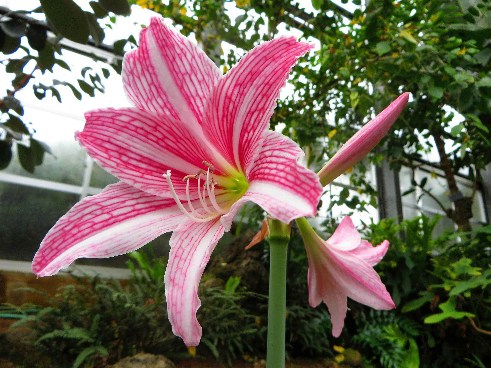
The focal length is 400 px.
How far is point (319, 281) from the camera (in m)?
0.263
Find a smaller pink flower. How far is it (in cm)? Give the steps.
Location: (343, 271)
Opposite edges: (304, 218), (368, 306)
Size in pixels = √((368 − 304)² + (306 − 218)²) = 109 px
Real size ≈ 7.1 cm
Depth = focal length × real size ÷ size in pixels = 400 × 7.1 ÷ 109 = 26.1 cm
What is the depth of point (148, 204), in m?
0.262
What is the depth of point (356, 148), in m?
0.218
